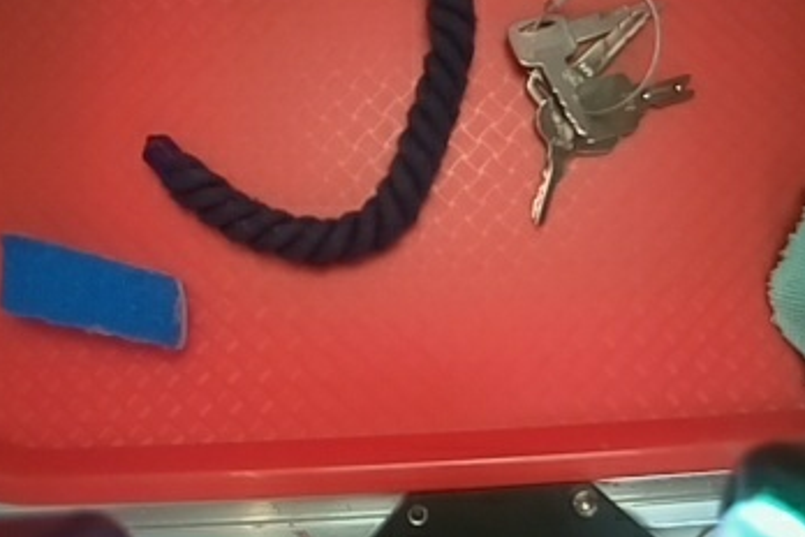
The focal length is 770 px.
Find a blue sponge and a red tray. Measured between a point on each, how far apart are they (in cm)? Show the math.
Blue sponge: at (93, 295), depth ≈ 28.0 cm
Red tray: at (165, 1), depth ≈ 30.2 cm
Difference in the image plane ≈ 11.9 cm
Depth difference = 30.2 - 28.0 = 2.2 cm
Total distance = sqrt(difference in the image plane^2 + depth difference^2) = sqrt(11.9^2 + 2.2^2) = 12.1 cm
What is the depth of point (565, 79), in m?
0.297
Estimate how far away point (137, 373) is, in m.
0.291
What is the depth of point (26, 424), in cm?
28.9
